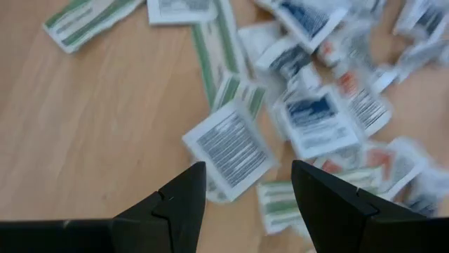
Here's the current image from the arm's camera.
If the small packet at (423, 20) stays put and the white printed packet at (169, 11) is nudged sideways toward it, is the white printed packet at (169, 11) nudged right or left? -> right
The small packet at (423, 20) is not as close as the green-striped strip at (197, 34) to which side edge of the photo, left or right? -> left
